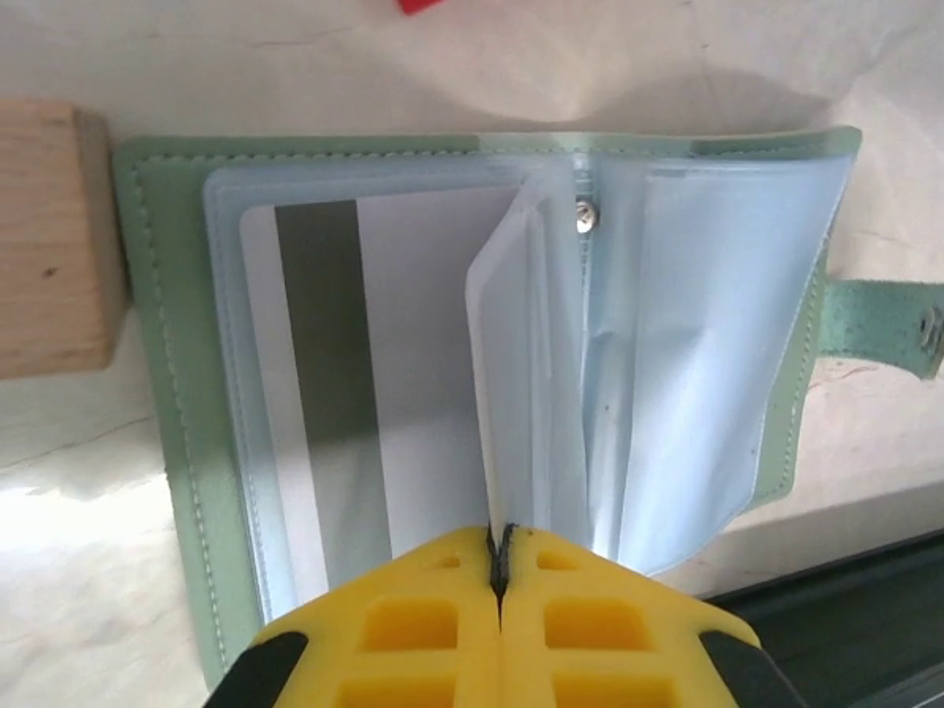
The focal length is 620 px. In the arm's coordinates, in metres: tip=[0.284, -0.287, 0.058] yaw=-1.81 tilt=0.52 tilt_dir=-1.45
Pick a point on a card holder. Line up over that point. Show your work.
Card holder: at (158, 345)
Going straight down, the gripper lands at: (419, 468)
Error right in the picture: about -0.041 m
Error up in the picture: about 0.030 m
Picture right, in the arm's axes = (cos(yaw), sin(yaw)) = (cos(-1.81), sin(-1.81)) = (-0.237, -0.972)
Picture up, in the arm's axes = (-sin(yaw), cos(yaw)) = (0.972, -0.237)
Move = error right * picture right + error up * picture up = -0.041 * (-0.237, -0.972) + 0.030 * (0.972, -0.237) = (0.039, 0.033) m
Goal = tip + move = (0.284, -0.287) + (0.039, 0.033) = (0.323, -0.254) m
Distance to move = sqrt(0.039^2 + 0.033^2) = 0.051 m
Already lined up (within 0.02 m)? 0.051 >= 0.02, so no
